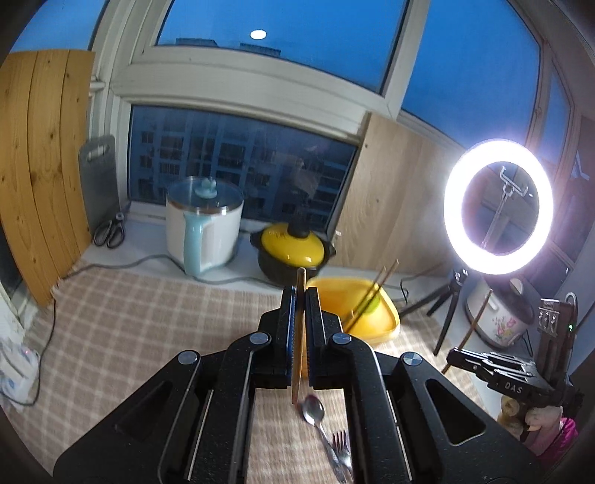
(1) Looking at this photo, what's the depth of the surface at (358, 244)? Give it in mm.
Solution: 608 mm.
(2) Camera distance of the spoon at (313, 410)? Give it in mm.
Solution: 266 mm.
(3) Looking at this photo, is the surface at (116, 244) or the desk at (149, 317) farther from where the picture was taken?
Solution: The surface at (116, 244).
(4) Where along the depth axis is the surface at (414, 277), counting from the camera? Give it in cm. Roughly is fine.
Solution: 69 cm.
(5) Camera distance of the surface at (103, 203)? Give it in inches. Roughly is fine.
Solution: 17 in.
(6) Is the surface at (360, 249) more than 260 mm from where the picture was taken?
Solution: Yes.
